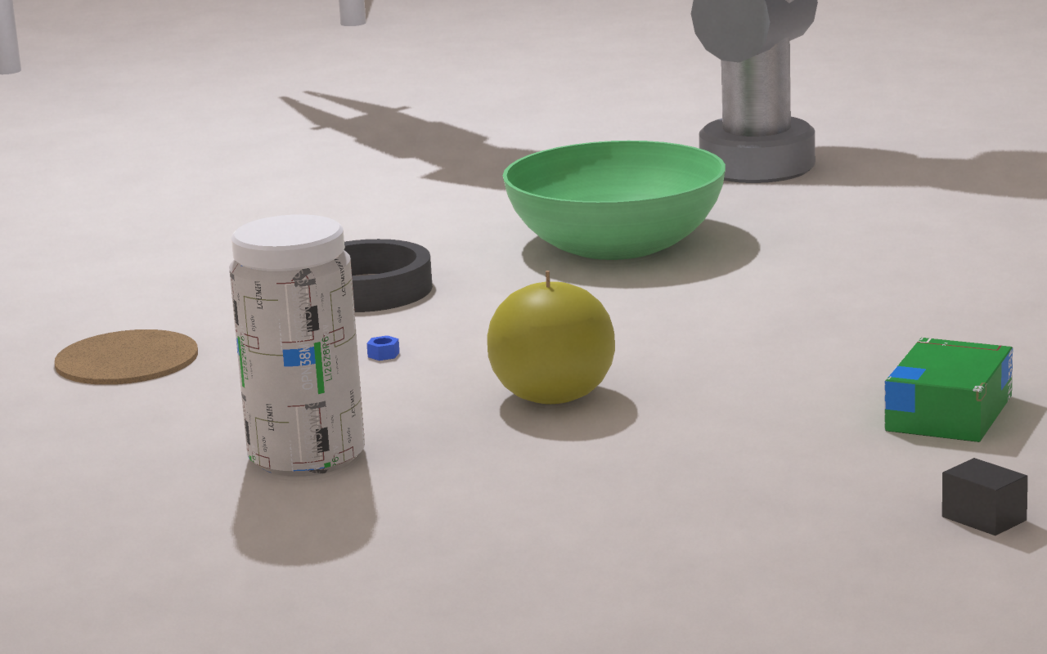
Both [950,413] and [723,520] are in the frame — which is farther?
[950,413]

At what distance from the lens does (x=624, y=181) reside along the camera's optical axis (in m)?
1.85

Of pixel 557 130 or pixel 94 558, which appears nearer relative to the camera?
pixel 94 558

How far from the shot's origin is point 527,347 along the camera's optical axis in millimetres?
1451

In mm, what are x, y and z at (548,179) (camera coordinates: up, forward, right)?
(115, 1834, 19)

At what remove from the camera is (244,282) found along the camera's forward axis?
1.36 m

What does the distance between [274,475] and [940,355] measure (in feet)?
1.35

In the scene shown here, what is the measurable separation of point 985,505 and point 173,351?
595mm

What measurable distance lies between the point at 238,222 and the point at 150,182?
159mm

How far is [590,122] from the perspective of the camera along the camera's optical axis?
7.015ft

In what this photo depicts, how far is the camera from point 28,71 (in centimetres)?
244.4

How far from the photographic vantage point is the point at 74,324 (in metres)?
1.68

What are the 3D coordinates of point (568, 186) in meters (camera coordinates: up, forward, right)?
(0.109, 1.841, 0.035)

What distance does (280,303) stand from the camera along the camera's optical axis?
135.9cm

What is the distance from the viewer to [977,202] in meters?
1.85

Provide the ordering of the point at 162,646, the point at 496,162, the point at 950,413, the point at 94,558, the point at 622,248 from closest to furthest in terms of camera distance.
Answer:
the point at 162,646, the point at 94,558, the point at 950,413, the point at 622,248, the point at 496,162

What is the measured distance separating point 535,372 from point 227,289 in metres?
0.37
